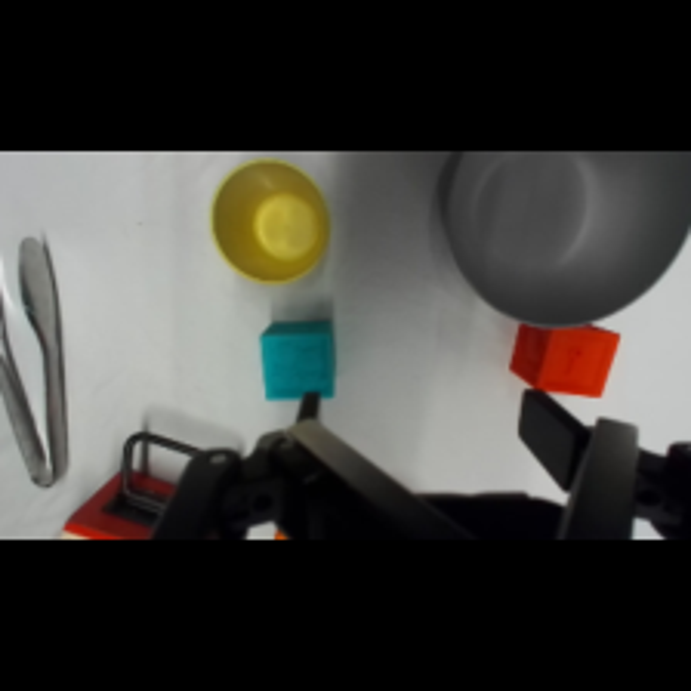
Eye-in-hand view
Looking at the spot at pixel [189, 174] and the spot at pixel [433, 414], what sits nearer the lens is the spot at pixel [189, 174].
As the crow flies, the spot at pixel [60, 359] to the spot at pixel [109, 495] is 135mm.
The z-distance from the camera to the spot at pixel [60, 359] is 350mm.
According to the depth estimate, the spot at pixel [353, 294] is 338mm from the camera.
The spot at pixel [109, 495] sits 338mm from the camera.
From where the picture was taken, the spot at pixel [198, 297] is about 337mm away.
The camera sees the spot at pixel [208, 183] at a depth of 312mm.
